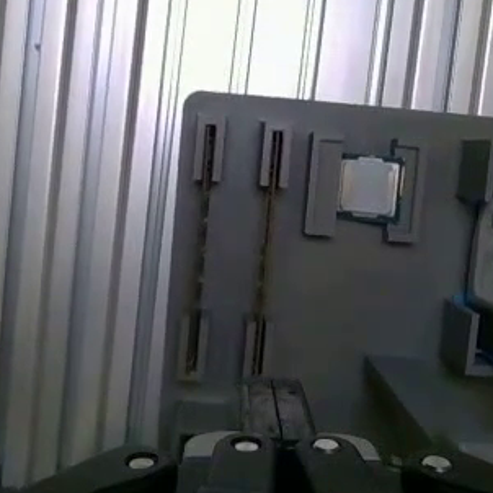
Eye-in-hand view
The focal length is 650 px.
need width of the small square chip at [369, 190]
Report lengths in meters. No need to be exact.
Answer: Just about 0.03 meters.
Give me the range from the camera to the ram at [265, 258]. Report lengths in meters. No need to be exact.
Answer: It's 0.36 meters away.
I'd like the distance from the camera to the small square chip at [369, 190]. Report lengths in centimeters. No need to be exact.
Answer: Maybe 36 centimeters.
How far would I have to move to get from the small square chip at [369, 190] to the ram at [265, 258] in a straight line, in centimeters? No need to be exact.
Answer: Approximately 7 centimeters.
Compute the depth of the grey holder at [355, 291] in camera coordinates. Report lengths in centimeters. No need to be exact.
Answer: 37 centimeters, roughly.
